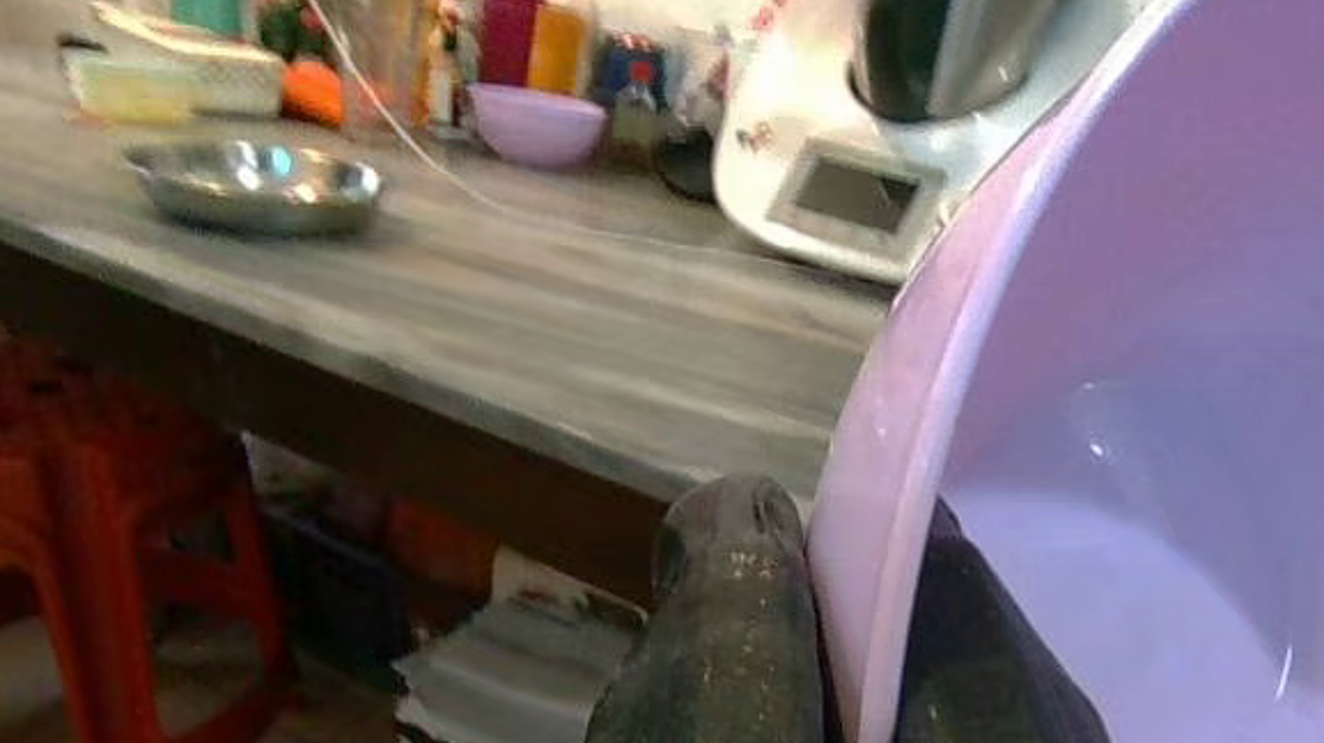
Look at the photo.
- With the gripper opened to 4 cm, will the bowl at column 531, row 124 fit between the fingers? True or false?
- False.
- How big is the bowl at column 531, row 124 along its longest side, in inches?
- I'd put the bowl at column 531, row 124 at 4.9 in.
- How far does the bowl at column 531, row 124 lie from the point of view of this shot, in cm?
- It's 91.2 cm away.
